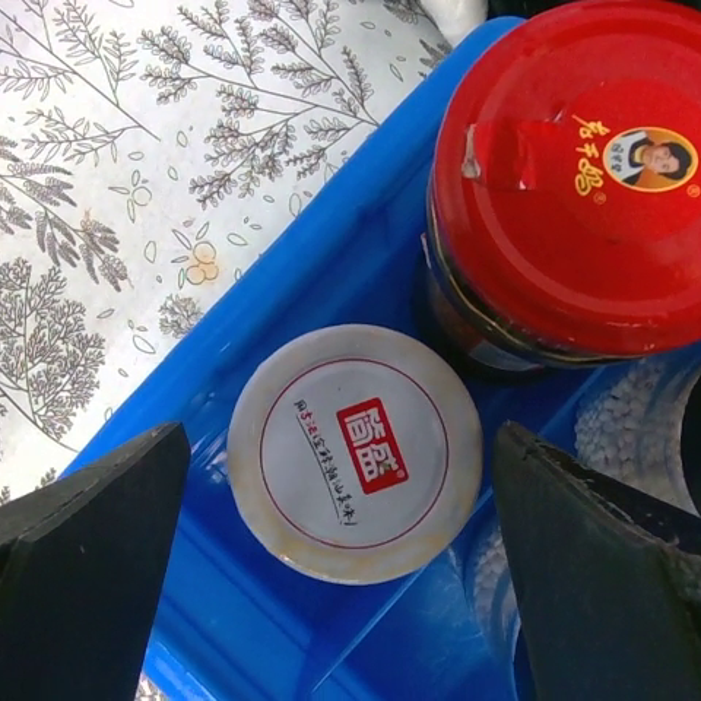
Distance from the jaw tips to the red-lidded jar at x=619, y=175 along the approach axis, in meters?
Approx. 0.012 m.
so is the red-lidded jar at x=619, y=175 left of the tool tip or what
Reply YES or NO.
NO.
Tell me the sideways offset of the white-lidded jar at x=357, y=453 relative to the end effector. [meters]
0.005 m to the right.
